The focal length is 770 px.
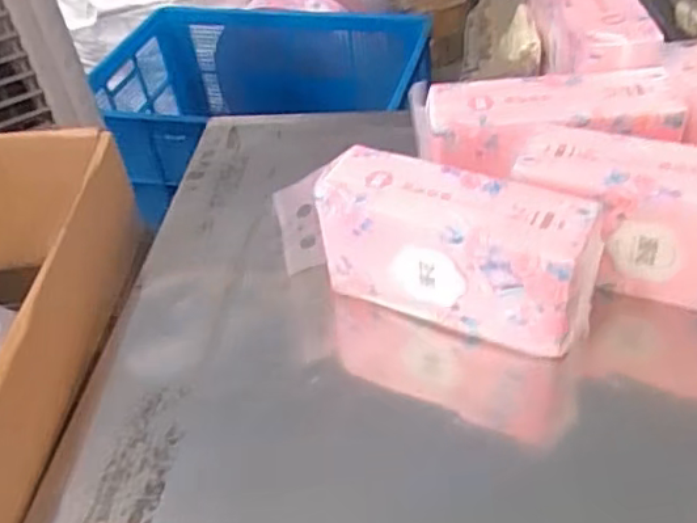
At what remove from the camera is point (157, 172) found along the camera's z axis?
1719 millimetres

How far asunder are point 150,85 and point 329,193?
1542mm

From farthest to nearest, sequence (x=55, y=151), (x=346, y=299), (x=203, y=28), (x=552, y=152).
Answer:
(x=203, y=28), (x=55, y=151), (x=346, y=299), (x=552, y=152)

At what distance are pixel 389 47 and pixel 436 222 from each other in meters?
1.259

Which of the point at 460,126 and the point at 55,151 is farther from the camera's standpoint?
the point at 55,151

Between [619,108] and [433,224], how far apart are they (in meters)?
0.243

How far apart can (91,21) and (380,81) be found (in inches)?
33.60

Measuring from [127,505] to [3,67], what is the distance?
734 millimetres

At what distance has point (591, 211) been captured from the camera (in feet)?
2.124

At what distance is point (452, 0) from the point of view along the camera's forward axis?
2.324 m

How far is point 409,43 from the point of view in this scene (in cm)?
177.3

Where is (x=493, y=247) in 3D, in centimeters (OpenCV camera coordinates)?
(12.3, -1.2, 64.9)

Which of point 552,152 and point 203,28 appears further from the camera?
point 203,28

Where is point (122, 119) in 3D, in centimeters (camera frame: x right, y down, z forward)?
(-49.2, -30.9, 168.9)

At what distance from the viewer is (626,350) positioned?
2.614 ft

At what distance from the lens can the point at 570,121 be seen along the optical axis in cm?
75.5

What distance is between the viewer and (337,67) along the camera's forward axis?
1948 mm

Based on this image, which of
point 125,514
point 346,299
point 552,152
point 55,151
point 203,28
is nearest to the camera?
point 125,514

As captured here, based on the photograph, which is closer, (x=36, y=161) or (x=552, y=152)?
(x=552, y=152)

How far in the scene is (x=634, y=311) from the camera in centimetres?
75.2

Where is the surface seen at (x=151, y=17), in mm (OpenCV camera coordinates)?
(-512, -635, 2008)

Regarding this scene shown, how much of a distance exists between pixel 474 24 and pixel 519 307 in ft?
2.170

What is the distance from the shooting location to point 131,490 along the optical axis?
652 mm
